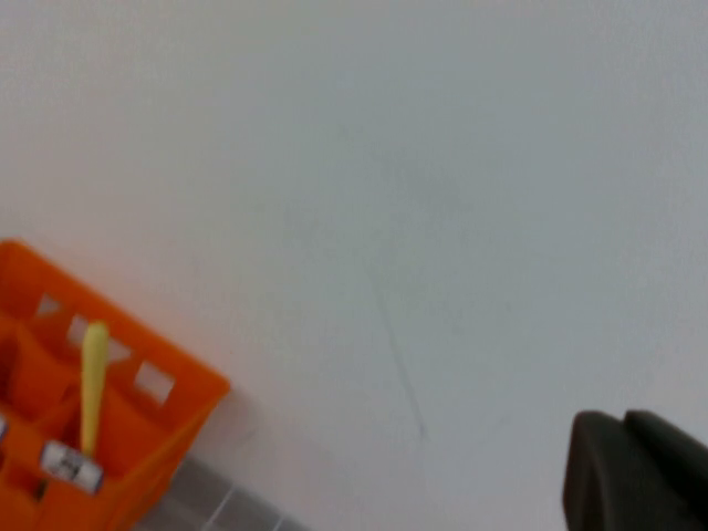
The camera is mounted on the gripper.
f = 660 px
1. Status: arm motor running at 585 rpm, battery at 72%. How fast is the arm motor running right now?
The arm motor is running at 585 rpm.
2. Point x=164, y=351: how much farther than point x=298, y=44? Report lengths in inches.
4.2
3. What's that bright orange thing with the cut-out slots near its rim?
A plastic basket or bin
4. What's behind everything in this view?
There's a plain, pale wall with a few faint marks on it.
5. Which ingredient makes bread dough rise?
Yeast
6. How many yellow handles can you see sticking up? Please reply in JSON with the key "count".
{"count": 1}
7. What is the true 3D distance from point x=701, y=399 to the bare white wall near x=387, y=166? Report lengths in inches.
10.0
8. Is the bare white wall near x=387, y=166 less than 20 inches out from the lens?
yes
